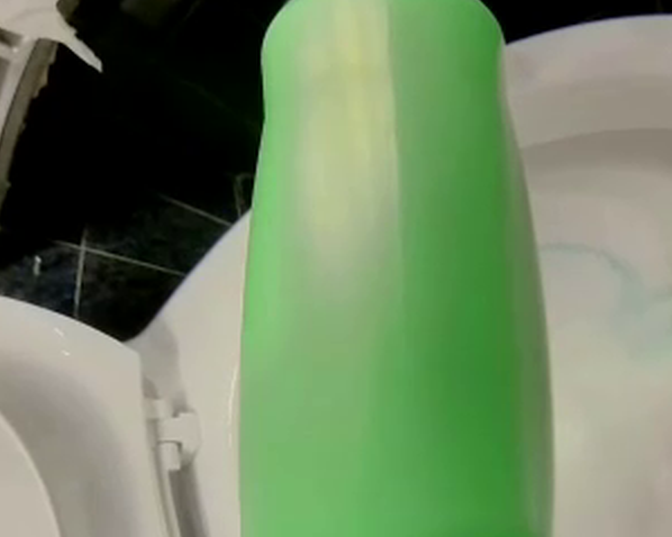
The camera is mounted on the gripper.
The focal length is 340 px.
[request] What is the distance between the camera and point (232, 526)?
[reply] 7.1 in
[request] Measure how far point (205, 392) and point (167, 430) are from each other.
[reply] 1.5 in
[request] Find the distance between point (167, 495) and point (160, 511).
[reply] 0.5 in
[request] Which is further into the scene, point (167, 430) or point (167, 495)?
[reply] point (167, 430)
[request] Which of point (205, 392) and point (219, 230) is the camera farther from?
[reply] point (219, 230)
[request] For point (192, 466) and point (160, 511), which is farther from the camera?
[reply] point (192, 466)
